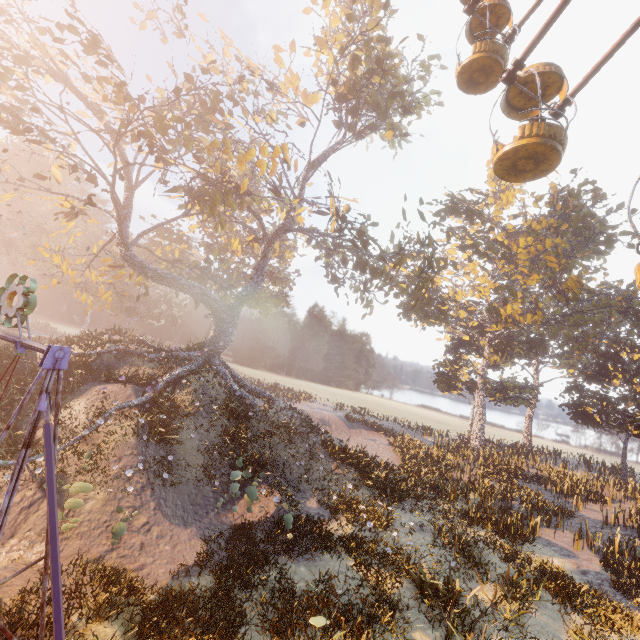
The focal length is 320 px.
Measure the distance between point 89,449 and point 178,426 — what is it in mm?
3601

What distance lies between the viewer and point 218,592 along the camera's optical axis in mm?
9547

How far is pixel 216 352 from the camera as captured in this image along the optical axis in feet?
74.6

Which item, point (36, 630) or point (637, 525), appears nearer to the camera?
point (36, 630)

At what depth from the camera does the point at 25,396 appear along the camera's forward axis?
555cm

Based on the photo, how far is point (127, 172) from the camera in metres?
23.3

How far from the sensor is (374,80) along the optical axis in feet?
88.3

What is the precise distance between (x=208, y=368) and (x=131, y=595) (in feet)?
47.5

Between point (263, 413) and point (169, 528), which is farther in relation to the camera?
point (263, 413)

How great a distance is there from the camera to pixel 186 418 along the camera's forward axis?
16641 mm

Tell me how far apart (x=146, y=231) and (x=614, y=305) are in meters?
37.3

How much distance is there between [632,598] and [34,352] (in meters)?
29.5

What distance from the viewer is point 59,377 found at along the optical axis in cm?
599

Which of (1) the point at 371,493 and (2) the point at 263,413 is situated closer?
(1) the point at 371,493

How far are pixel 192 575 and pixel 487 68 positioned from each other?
1987cm

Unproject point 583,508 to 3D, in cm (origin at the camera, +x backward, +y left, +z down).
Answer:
(-1964, -1617, 1157)

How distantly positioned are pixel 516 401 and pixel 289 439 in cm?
3013

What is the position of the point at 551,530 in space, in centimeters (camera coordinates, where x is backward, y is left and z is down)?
(-1742, -1260, 1146)

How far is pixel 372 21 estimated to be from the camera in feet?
66.6

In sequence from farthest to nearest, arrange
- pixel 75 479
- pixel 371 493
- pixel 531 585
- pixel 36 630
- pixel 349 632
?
pixel 371 493 → pixel 75 479 → pixel 531 585 → pixel 349 632 → pixel 36 630

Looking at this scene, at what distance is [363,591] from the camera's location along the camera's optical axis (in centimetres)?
1031

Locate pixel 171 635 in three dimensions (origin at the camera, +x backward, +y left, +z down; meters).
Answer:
(-7.68, 3.56, 7.57)

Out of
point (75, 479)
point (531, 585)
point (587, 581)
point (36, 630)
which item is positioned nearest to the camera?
point (36, 630)
